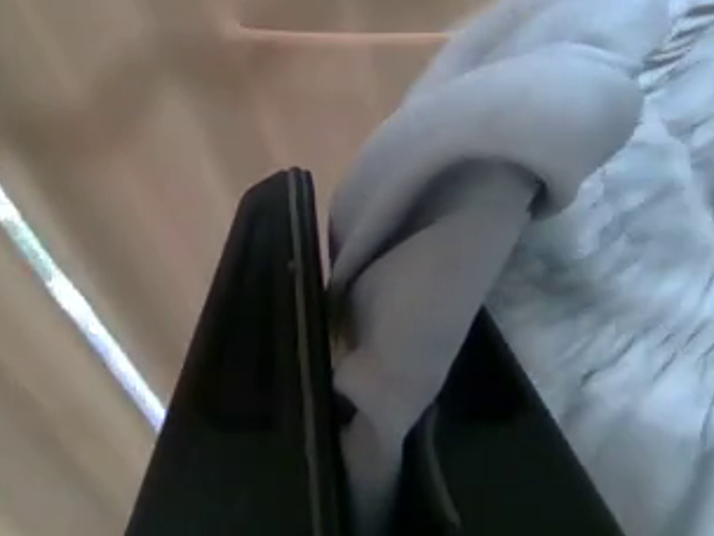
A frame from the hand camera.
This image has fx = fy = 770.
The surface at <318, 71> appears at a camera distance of 67.6 centimeters.
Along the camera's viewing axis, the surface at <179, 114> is 63.1 centimeters out.
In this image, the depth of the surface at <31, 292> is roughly 65.1 centimeters.
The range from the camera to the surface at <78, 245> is 65.3 centimeters.
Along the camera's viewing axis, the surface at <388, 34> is 68.6 centimeters out.
